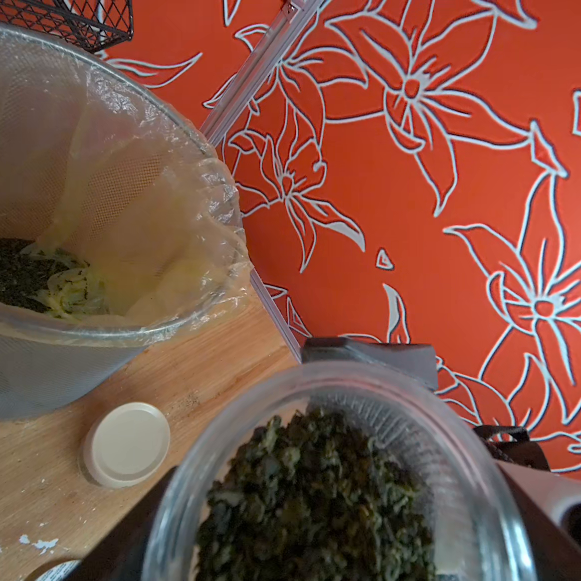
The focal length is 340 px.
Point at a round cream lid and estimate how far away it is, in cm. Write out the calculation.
Position in the image: (128, 441)
Edge pixels: (105, 414), (149, 476)
Apparent span = √((149 - 105)² + (476 - 414)²) = 76 px
Real span ≈ 7.9 cm
Distance = focal length × real span / apparent span = 340 × 7.9 / 76 = 35.3 cm
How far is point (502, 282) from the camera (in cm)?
57.7
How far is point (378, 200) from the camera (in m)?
0.644
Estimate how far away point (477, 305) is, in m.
0.606
